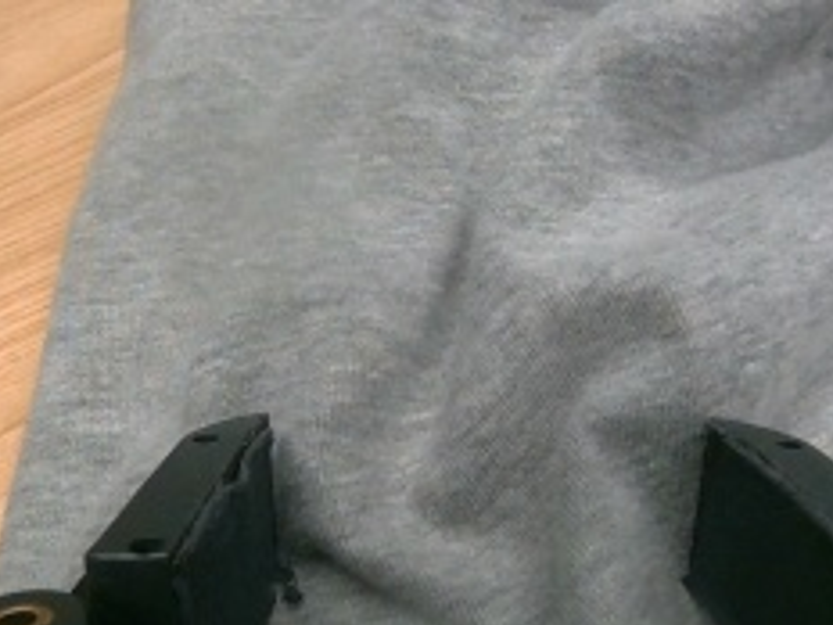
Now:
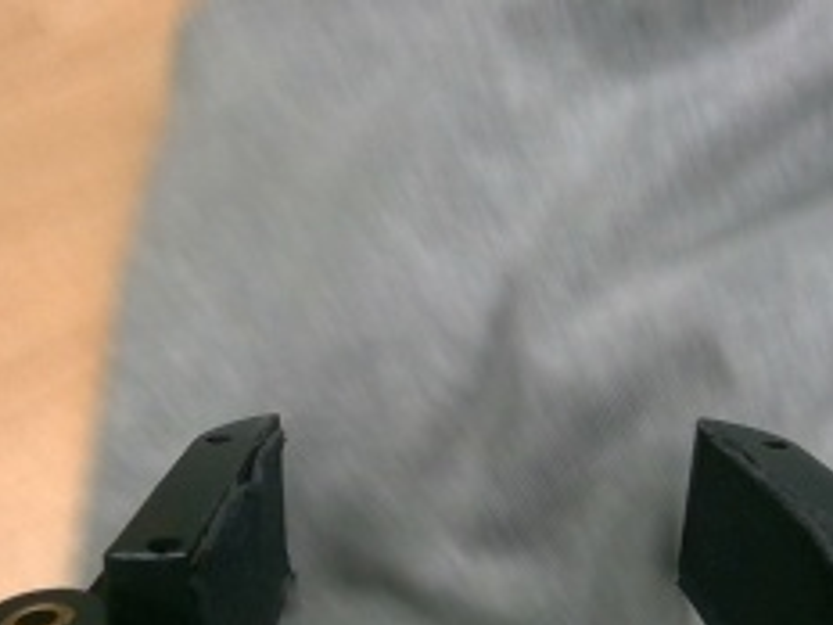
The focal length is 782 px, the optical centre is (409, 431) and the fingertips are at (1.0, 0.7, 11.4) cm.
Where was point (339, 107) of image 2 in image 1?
[280, 69]
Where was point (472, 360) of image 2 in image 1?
[422, 323]
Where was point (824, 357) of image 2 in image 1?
[819, 326]
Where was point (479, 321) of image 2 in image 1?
[431, 281]
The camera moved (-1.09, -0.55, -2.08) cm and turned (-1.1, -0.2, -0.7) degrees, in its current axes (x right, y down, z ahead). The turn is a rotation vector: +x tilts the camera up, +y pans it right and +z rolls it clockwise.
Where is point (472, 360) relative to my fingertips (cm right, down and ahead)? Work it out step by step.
In image 1: (422, 323)
Lens distortion: small
Corrected for the turn = (422, 323) rotated by (1.1, 0.2, 0.7) degrees = (426, 308)
Parallax in y = 308 − 360 = -52 px
Pixels from centre = 308 − 431 = -123 px
Depth = (focal length × move down − pixels from centre × move ahead) / parallax = (782 × (-0.55) − (-123) × (-2.08)) / (-52) = (-430.1 − 255.84) / (-52) = -685.94 / (-52) = 13.2 cm
Right of the camera = (x − centre x) × depth / focal length = (472 − 409) × 13.2 / 782 = 1.1 cm
Down from the camera = (y − centre y) × depth / focal length = (360 − 431) × 13.2 / 782 = -1.2 cm
From the fingertips = (right, down, depth) − fingertips = (1.1, -1.2, 13.2) − (1.0, 0.7, 11.4) = (0.1, -1.9, 1.8) cm
Is that point where the fingertips would close? no
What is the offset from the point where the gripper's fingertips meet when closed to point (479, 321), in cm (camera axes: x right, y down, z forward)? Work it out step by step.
In image 1: (431, 281)
Lens distortion: small
Corrected for the turn = (431, 281) rotated by (1.1, 0.2, 0.7) degrees = (436, 266)
Parallax in y = 266 − 321 = -55 px
Pixels from centre = 266 − 431 = -165 px
Depth = (focal length × move down − pixels from centre × move ahead) / parallax = (782 × (-0.55) − (-165) × (-2.08)) / (-55) = (-430.1 − 343.2) / (-55) = -773.3 / (-55) = 14.1 cm
Right of the camera = (x − centre x) × depth / focal length = (479 − 409) × 14.1 / 782 = 1.3 cm
Down from the camera = (y − centre y) × depth / focal length = (321 − 431) × 14.1 / 782 = -2.0 cm
From the fingertips = (right, down, depth) − fingertips = (1.3, -2.0, 14.1) − (1.0, 0.7, 11.4) = (0.3, -2.7, 2.7) cm
Is that point where the fingertips would close? no
